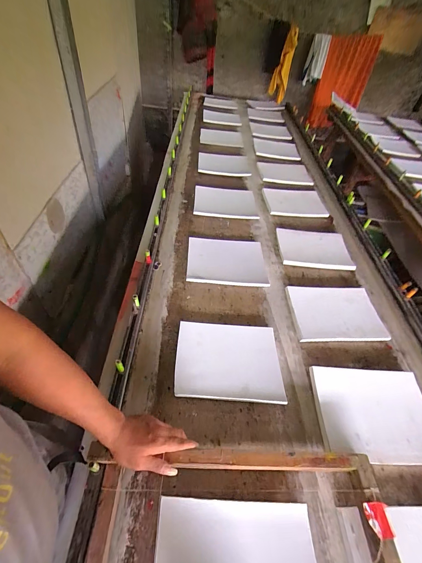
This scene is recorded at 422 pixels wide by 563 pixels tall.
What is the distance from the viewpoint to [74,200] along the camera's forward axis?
3.325ft

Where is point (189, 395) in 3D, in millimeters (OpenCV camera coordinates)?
(-49, 263, 618)

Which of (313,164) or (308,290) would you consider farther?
(313,164)

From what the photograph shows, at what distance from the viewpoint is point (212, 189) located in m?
1.17

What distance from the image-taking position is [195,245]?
3.120 ft

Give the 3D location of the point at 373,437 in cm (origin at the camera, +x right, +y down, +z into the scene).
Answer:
(35.6, 34.0, 58.7)

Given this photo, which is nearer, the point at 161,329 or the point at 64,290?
the point at 161,329

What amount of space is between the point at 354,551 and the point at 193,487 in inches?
11.58

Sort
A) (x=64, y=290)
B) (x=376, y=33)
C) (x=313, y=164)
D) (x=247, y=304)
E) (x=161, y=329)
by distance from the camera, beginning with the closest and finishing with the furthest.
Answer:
(x=161, y=329), (x=247, y=304), (x=64, y=290), (x=313, y=164), (x=376, y=33)

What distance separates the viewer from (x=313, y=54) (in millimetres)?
1889

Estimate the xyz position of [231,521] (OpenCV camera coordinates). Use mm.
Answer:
(36, 424, 474)

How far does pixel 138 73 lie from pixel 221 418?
2.11 m

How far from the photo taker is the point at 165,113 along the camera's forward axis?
220.3 cm

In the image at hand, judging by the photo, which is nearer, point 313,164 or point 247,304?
point 247,304

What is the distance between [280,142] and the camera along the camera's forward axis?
1536 mm

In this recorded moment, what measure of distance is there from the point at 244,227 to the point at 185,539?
2.893 feet

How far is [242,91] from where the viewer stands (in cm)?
227.5

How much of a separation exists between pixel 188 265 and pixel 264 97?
1993mm

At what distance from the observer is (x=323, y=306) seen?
82.2 centimetres

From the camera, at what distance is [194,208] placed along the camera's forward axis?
1.07 metres

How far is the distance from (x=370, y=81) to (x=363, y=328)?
232.4 centimetres

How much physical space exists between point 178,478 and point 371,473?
0.36m

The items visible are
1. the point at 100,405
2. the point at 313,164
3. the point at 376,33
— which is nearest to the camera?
the point at 100,405
